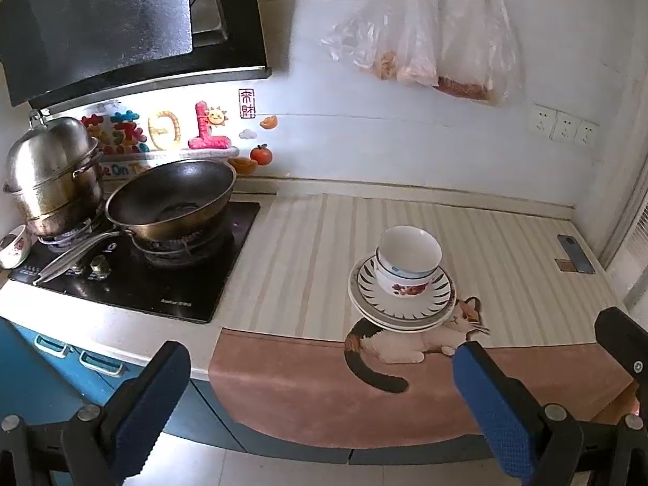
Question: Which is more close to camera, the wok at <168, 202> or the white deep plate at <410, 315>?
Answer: the white deep plate

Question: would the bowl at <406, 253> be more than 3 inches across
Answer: yes

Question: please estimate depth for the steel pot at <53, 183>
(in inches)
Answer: roughly 20.9 inches

